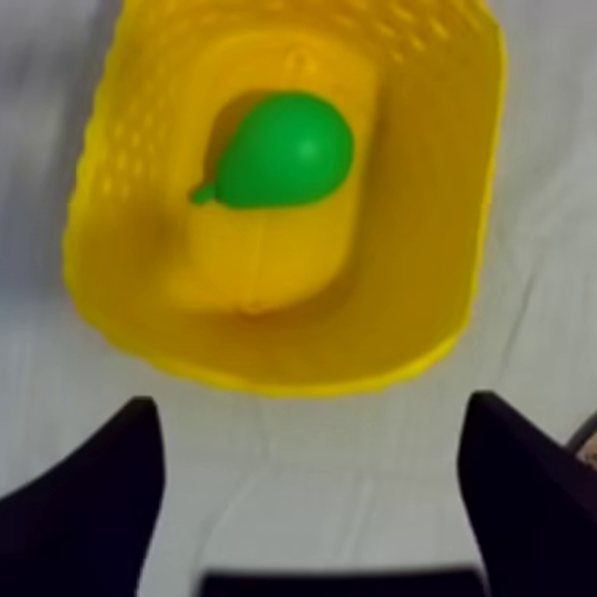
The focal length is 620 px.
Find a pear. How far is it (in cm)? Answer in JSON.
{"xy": [281, 150], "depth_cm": 31.5}
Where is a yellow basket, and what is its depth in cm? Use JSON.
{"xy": [431, 254], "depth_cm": 32.8}
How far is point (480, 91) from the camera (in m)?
0.295
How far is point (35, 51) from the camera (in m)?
0.359
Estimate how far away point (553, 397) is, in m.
0.413
